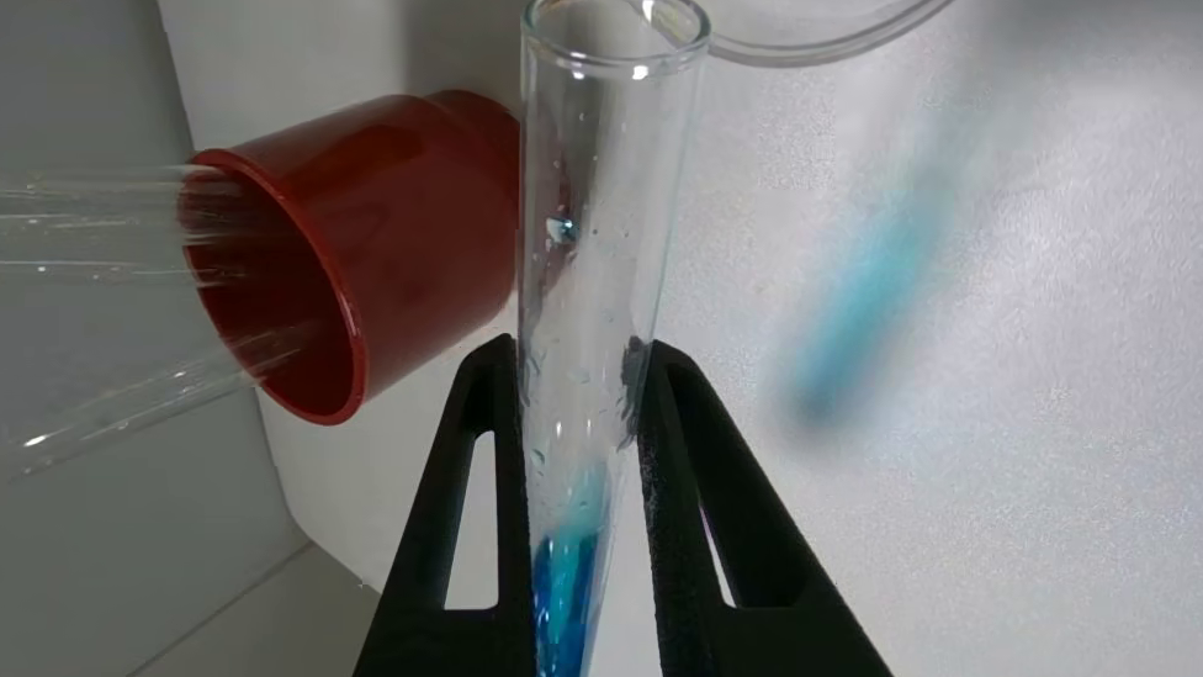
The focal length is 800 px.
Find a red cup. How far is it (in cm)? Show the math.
Location: (380, 204)
Opposite edges: (329, 114), (407, 374)
Span in the image = √((407 - 329)² + (374 - 114)²) = 271 px
True span ≈ 7.6 cm
Depth = focal length × true span / span in the image = 800 × 7.6 / 271 = 22.4 cm
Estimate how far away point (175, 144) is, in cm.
39.8
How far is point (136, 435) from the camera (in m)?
0.45
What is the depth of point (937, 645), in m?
0.24
